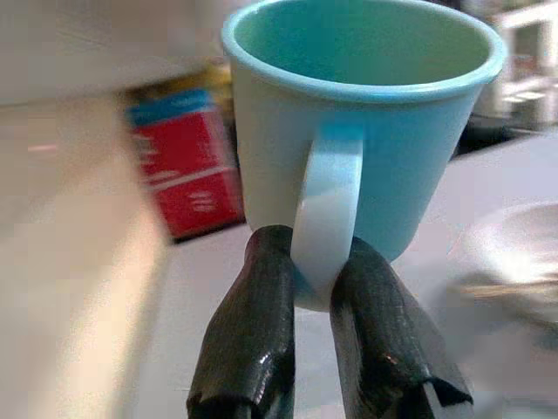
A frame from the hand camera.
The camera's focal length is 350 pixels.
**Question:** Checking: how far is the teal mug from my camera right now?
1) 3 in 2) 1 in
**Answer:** 1

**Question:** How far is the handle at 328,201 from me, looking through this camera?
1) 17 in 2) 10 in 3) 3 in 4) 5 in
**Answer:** 3

